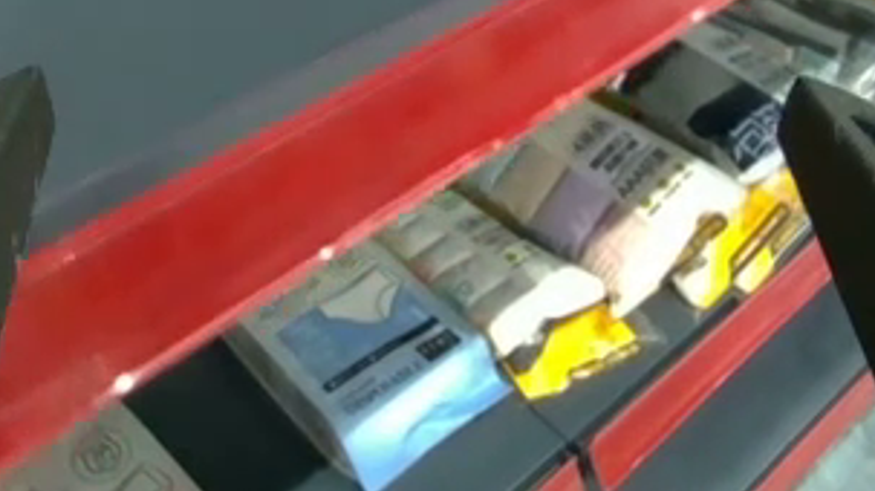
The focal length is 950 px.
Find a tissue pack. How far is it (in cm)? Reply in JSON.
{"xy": [362, 350], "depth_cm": 63.1}
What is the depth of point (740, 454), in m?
1.032
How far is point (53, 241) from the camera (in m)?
0.214
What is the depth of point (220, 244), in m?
0.235
